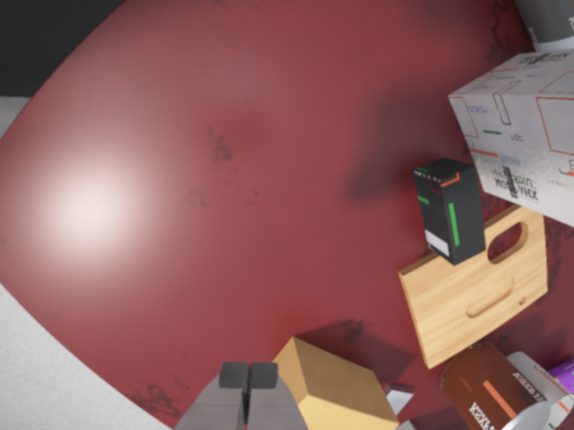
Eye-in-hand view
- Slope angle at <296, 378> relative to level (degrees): 90
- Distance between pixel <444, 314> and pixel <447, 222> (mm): 109
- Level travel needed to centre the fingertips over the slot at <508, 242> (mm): 237
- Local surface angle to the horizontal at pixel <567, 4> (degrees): 33
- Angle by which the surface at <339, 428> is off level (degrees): 0
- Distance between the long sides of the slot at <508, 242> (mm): 30
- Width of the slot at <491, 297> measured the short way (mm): 24
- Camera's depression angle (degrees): 72
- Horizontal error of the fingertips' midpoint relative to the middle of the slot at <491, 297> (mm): 240
